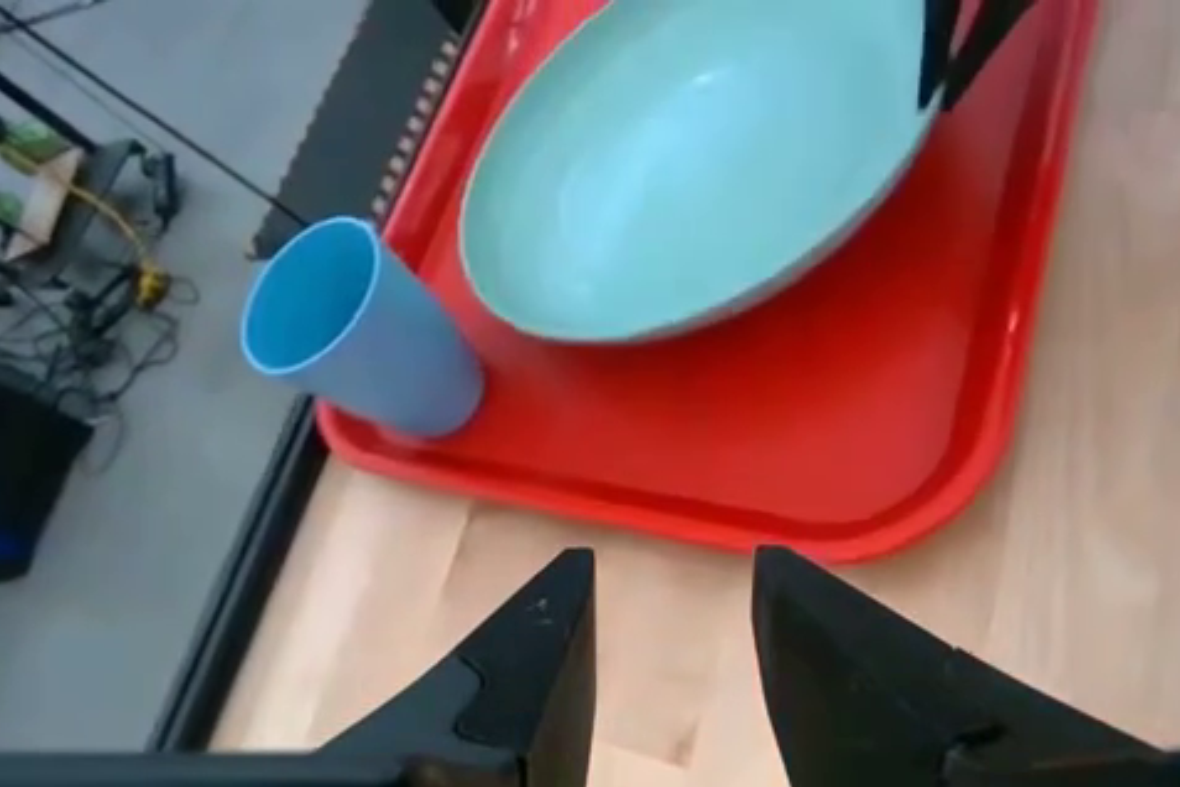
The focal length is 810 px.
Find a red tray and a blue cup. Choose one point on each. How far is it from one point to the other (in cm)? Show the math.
Red tray: pixel (800, 429), depth ≈ 32.8 cm
Blue cup: pixel (350, 330), depth ≈ 32.1 cm
Gap across the image ≈ 18.6 cm
Depth gap = 32.8 - 32.1 = 0.7 cm
Straight-line distance = √(gap across the image² + depth gap²) = √(18.6² + 0.7²) = 18.6 cm
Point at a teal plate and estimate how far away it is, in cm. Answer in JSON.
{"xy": [706, 137], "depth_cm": 41.3}
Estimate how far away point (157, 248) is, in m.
2.49
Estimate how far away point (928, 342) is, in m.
0.32
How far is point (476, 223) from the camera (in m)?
0.42
